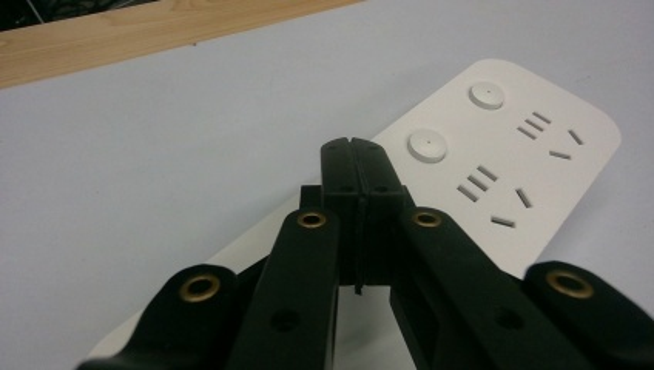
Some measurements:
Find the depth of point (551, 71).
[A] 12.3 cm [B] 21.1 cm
B
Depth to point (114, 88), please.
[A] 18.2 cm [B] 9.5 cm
A
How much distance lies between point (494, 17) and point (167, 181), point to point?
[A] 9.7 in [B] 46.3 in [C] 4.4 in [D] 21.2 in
A
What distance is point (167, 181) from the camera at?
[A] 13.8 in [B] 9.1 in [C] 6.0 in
C
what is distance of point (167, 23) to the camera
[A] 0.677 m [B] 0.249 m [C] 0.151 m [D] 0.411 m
B
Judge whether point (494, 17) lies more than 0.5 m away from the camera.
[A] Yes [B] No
B
